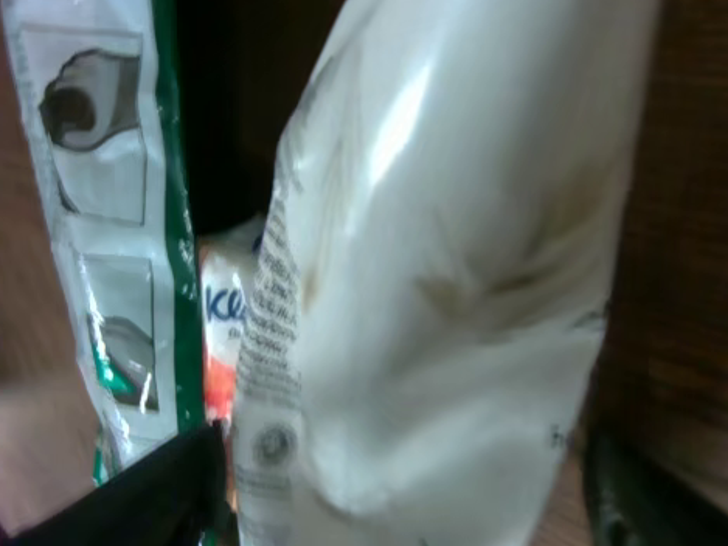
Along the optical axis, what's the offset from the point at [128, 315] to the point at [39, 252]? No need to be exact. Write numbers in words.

One hundred twenty-two millimetres.

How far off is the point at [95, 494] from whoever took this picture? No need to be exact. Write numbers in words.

Sixty-eight millimetres.

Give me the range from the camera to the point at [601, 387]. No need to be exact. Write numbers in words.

Ninety-two millimetres.

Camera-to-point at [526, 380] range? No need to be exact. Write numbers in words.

Seventy-seven millimetres.

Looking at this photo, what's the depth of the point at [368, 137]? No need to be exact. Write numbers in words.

Sixty-four millimetres.

